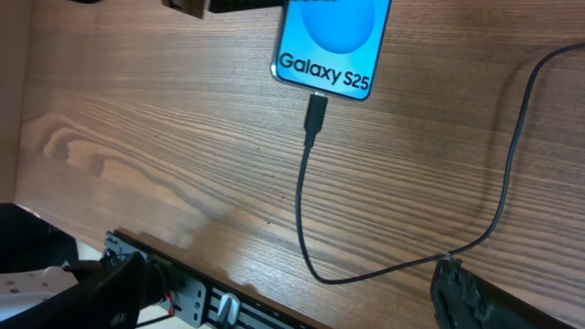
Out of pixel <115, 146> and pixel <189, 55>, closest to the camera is pixel <189, 55>.
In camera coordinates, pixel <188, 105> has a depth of 46 centimeters.
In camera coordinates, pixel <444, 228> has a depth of 30 centimeters.
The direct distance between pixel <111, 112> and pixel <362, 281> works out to 52 centimeters.
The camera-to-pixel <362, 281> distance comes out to 34 centimeters.
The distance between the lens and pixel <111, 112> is 55 centimeters.
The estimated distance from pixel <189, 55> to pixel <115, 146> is 23 centimeters.
